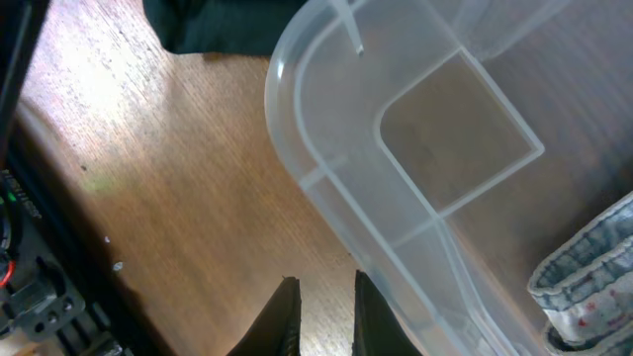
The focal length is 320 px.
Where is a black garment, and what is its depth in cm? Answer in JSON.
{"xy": [225, 26], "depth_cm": 19.9}
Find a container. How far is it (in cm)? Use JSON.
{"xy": [403, 134], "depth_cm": 20.0}
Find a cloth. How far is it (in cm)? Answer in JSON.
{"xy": [581, 281], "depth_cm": 16.6}
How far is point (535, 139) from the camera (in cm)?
18.5
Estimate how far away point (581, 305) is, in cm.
16.5
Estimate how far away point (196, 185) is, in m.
0.236
